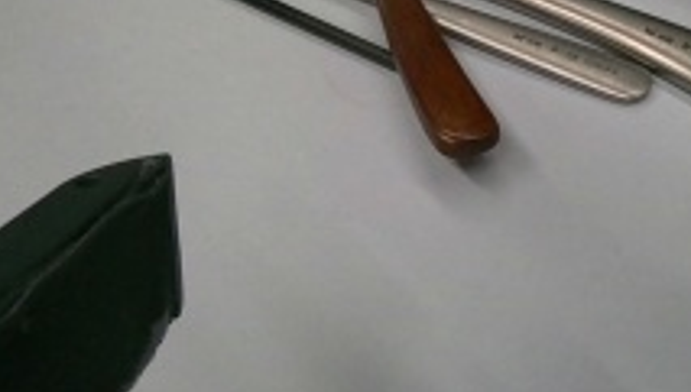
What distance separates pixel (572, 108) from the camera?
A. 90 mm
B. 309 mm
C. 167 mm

C

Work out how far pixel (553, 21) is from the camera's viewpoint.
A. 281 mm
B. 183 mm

B

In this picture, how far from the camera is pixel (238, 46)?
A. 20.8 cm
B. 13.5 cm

A

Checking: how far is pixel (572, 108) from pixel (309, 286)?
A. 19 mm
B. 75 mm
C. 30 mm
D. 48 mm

B

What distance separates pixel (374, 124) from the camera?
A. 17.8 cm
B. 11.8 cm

A

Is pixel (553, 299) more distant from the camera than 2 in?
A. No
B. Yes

B

